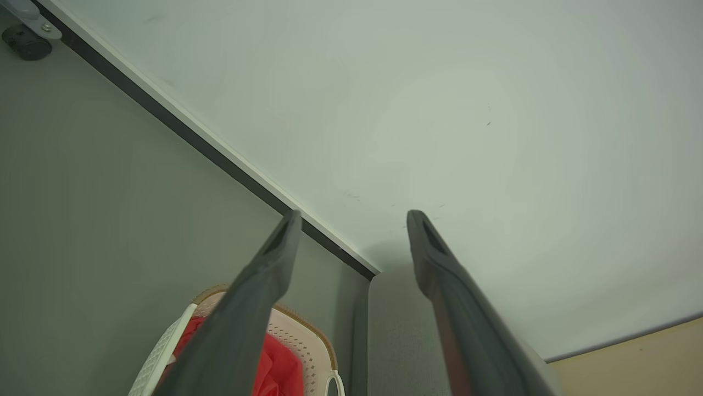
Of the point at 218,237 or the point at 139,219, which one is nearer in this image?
the point at 139,219

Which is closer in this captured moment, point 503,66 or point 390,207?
point 503,66

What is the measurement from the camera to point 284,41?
0.495 m

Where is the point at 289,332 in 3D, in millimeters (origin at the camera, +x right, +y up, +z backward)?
(-121, -230, -496)

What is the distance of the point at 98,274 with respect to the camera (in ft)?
1.272

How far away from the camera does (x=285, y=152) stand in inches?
25.25

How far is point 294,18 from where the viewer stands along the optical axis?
1.549 feet

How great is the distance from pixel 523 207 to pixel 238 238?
2.495 ft

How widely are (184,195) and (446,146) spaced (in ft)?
1.984

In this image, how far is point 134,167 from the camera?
504 millimetres

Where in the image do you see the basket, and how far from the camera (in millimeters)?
[308,335], 500 millimeters

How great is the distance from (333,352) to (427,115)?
52.8 centimetres

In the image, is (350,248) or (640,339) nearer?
(350,248)

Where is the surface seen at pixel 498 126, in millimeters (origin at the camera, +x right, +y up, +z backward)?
(329, 191, -592)

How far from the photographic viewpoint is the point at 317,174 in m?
0.680

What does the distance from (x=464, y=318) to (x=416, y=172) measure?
0.634 meters

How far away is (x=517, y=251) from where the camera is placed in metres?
0.843

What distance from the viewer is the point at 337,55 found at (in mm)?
510
